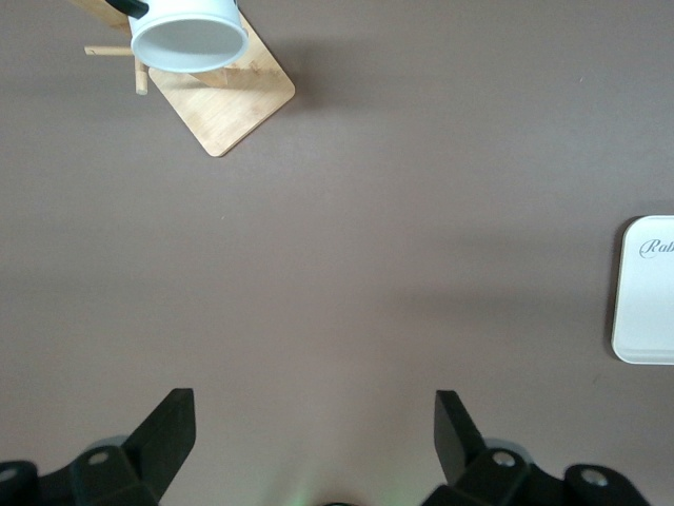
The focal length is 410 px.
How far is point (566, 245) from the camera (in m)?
0.594
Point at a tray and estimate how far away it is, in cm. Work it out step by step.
Position in the image: (648, 290)
Edge pixels: (641, 217), (641, 364)
Size in pixels = 364 - 217 = 147 px
True size ≈ 22.0 cm
Distance from the camera = focal length * true size / size in pixels = 410 * 22.0 / 147 = 61.4 cm
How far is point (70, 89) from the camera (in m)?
0.617
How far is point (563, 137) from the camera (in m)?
0.569
